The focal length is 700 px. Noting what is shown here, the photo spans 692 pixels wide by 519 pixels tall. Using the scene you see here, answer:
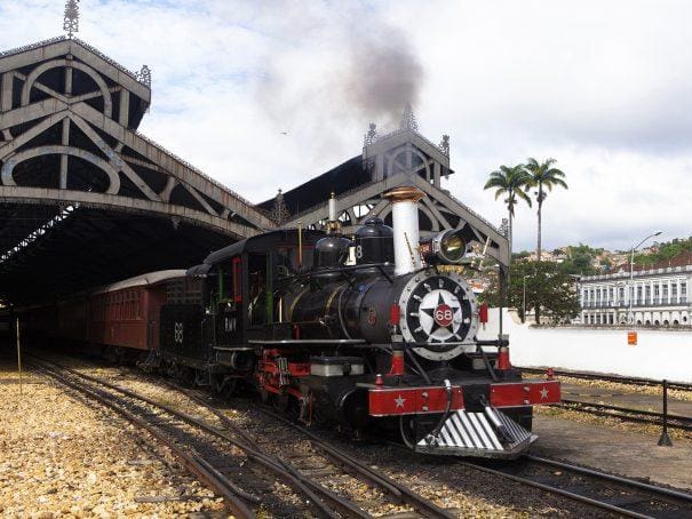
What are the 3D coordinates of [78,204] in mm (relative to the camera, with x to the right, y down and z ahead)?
(-8232, -1706, 21501)

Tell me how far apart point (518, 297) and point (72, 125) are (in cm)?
3571

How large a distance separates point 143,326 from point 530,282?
34.7 m

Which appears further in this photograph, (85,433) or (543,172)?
(543,172)

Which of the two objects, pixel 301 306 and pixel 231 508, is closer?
pixel 231 508

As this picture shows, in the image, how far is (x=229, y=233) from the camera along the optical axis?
979 inches

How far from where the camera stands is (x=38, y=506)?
6.39 metres

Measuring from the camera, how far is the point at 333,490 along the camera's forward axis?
6.74 metres

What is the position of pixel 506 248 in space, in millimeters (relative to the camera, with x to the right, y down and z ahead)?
(7458, -505, 32279)

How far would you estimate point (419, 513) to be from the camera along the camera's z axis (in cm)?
597

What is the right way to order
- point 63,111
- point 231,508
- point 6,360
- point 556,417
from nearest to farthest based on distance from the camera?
1. point 231,508
2. point 556,417
3. point 63,111
4. point 6,360

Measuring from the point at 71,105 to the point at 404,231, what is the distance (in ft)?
54.5

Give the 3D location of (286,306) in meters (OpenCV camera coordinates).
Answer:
(-0.91, 0.73, 10.68)

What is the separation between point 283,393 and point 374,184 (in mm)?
18852

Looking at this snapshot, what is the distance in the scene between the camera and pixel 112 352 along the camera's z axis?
1013 inches

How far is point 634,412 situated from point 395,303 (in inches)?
249

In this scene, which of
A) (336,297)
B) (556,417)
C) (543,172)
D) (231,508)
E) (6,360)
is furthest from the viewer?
(543,172)

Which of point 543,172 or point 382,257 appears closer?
point 382,257

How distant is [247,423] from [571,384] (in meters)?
11.3

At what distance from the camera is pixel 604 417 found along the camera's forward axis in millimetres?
11958

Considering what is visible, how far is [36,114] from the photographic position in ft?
69.6

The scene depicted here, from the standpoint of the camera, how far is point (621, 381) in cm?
1868

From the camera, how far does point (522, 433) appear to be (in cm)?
803
